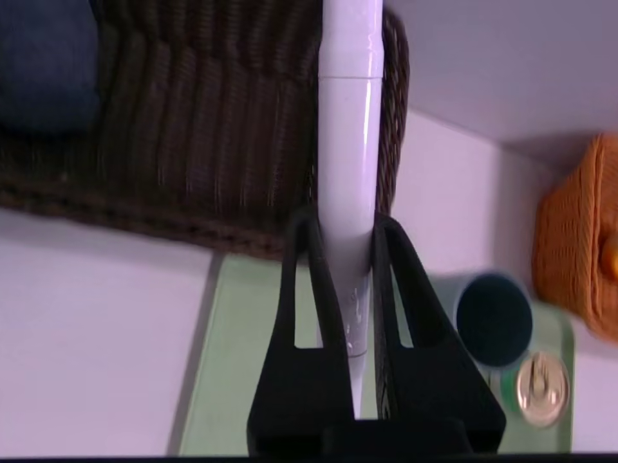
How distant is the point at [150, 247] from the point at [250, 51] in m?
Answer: 0.18 m.
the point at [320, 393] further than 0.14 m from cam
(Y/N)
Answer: N.
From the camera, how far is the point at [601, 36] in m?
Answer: 0.30 m.
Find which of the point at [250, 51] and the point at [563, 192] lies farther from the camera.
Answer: The point at [563, 192].
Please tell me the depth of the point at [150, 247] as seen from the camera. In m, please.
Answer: 0.32 m.
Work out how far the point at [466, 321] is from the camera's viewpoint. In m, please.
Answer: 0.35 m.
